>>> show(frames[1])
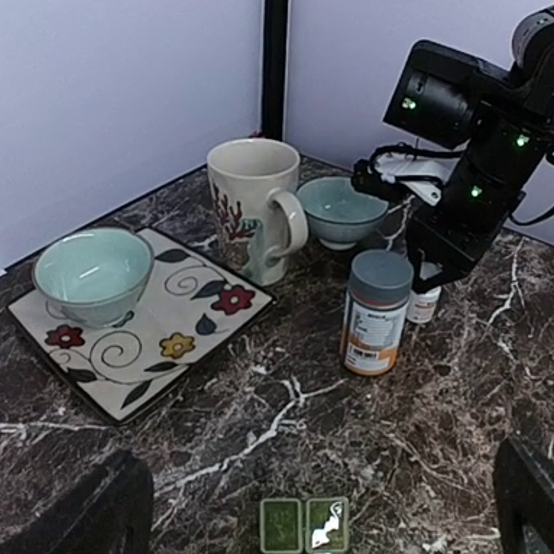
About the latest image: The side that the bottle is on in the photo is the right.
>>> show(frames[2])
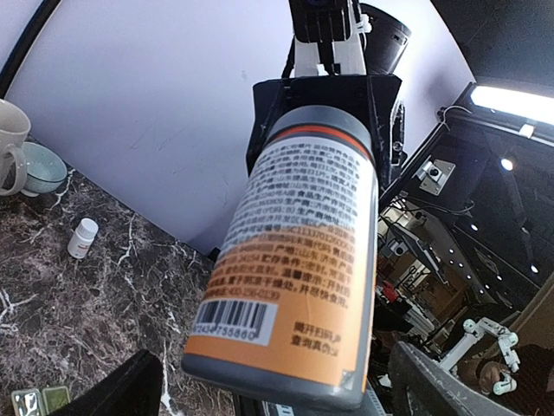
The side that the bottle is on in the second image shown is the left.
